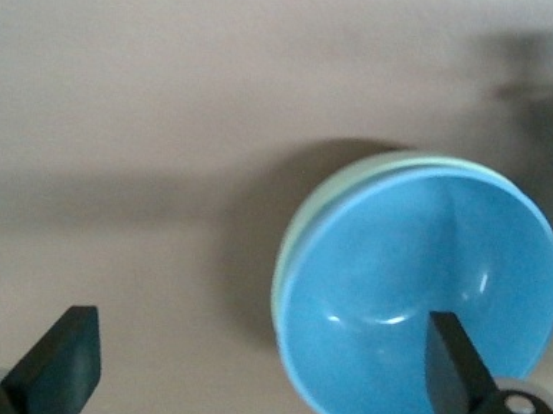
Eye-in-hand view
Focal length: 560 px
The straight-line distance between the gripper tips and the blue bowl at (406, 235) is 14.4 cm.
